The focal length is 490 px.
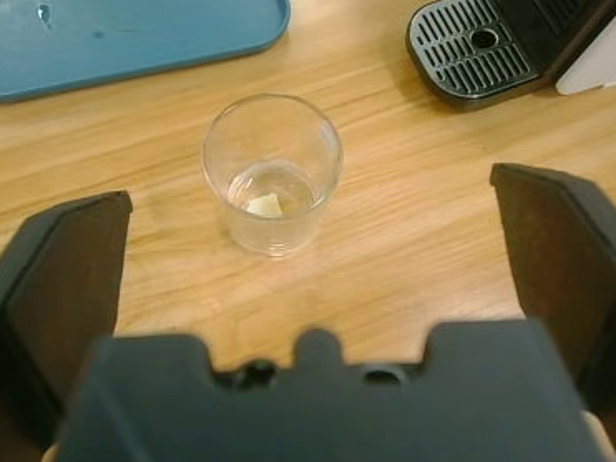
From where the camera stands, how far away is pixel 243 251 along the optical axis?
318 mm

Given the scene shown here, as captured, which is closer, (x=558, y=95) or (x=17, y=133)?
(x=17, y=133)

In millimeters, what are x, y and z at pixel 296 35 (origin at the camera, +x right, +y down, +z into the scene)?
(-9, -147, 371)

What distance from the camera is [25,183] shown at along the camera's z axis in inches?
12.65

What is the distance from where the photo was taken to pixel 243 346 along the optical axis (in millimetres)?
300

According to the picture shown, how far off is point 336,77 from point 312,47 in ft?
0.099

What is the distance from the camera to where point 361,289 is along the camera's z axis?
1.037 ft

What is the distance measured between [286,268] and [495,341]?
262 mm

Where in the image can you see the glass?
(271, 173)

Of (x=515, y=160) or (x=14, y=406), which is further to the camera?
(x=515, y=160)

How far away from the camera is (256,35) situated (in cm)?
36.6

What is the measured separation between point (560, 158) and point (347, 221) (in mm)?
163

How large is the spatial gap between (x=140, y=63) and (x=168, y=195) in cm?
10.3

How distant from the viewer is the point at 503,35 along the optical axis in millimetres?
355

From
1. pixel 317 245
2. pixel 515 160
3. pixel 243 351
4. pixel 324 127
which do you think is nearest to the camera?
pixel 324 127

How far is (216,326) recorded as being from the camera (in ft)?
0.992

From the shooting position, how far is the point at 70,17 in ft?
1.178

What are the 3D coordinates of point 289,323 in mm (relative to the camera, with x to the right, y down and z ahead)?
(-11, 57, 306)
